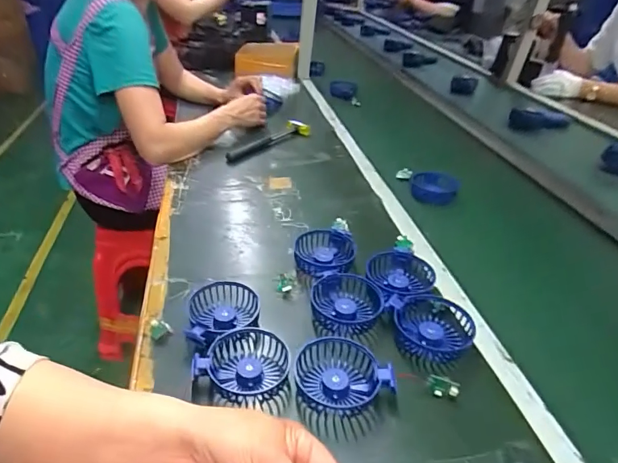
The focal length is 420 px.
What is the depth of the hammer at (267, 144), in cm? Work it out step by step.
Edge pixels: (225, 156), (308, 125)
True size across the view: about 20.7 cm
Apparent size = sqrt((308 - 225)^2 + (156 - 125)^2) = 89 px
Depth = focal length * true size / apparent size = 420 * 20.7 / 89 = 97.7 cm
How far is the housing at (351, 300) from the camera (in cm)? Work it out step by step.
Edge pixels: (310, 302), (384, 302)
True size across the view: about 9.5 cm
Apparent size = 384 - 310 = 74 px
Depth = focal length * true size / apparent size = 420 * 9.5 / 74 = 53.9 cm
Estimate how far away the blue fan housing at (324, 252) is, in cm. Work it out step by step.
Edge pixels: (293, 252), (355, 252)
True size across the view: about 9.2 cm
Apparent size = 355 - 293 = 62 px
Depth = focal length * true size / apparent size = 420 * 9.2 / 62 = 62.3 cm
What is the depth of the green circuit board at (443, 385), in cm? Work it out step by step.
Edge pixels: (427, 383), (460, 390)
True size across the view: about 3.6 cm
Apparent size = sqrt((460 - 427)^2 + (390 - 383)^2) = 34 px
Depth = focal length * true size / apparent size = 420 * 3.6 / 34 = 44.5 cm
